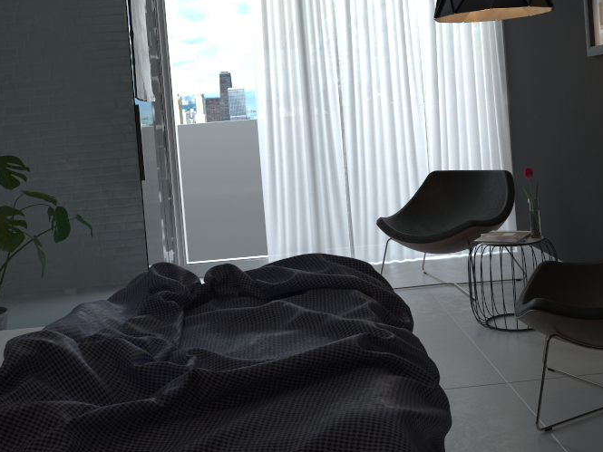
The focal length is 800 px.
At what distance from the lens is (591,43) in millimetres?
4080

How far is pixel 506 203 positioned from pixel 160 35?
8.90 ft

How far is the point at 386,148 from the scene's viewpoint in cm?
584

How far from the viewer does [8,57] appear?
4.53 m

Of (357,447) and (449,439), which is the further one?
(449,439)

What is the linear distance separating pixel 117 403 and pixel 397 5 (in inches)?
172

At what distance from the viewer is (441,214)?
5260 millimetres

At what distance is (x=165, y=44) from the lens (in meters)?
5.71

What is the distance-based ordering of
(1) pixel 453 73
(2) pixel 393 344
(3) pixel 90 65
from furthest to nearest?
(1) pixel 453 73 → (3) pixel 90 65 → (2) pixel 393 344

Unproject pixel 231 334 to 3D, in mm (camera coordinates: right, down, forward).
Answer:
(-205, 319, 2430)

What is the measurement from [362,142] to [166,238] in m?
1.54

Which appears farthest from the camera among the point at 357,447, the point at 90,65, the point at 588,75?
the point at 90,65

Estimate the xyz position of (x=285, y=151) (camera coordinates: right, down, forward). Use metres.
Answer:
(-0.12, -0.54, 5.82)

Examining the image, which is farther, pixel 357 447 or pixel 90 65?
pixel 90 65

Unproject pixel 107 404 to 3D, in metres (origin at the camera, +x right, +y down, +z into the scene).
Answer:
(-0.45, 0.41, 1.95)

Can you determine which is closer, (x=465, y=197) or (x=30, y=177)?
(x=30, y=177)

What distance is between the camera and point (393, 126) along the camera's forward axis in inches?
226

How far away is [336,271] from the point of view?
2759 millimetres

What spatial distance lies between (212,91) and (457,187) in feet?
6.29

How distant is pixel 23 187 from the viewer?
4634mm

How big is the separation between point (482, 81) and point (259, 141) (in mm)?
1686

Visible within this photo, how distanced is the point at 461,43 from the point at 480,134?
684mm

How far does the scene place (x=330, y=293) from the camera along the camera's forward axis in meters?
2.56
